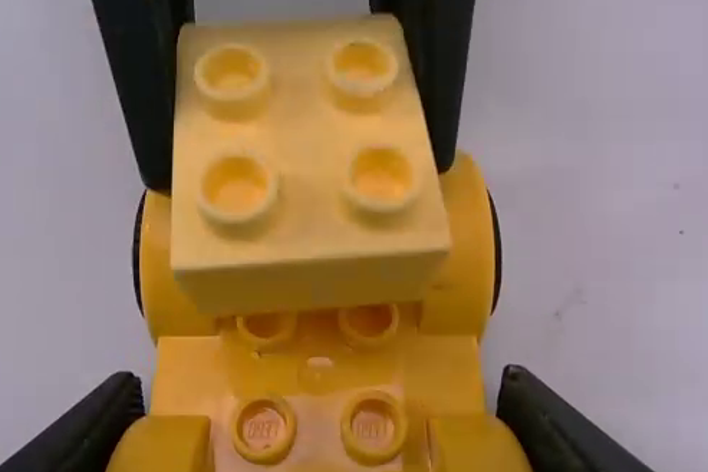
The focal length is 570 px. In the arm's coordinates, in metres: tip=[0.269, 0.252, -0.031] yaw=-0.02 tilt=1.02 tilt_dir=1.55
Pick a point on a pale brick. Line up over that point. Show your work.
Pale brick: pixel (309, 155)
Going straight down, the gripper lands at: (317, 402)
Gap right in the picture ≈ -0.001 m
Gap up in the picture ≈ 0.021 m
Picture right, in the arm's axes = (cos(yaw), sin(yaw)) = (cos(-0.02), sin(-0.02)) = (1.000, -0.020)
Picture up, in the arm's axes = (-sin(yaw), cos(yaw)) = (0.020, 1.000)
Move = gap right · picture right + gap up · picture up = -0.001 · (1.000, -0.020) + 0.021 · (0.020, 1.000) = (-0.001, 0.021) m
Target = tip + move = (0.269, 0.252) + (-0.001, 0.021) = (0.268, 0.273) m
Length of the move = √((-0.001)² + 0.021²) = 0.021 m
Lined up before moving (within 0.02 m)? 0.021 ≥ 0.02, so no
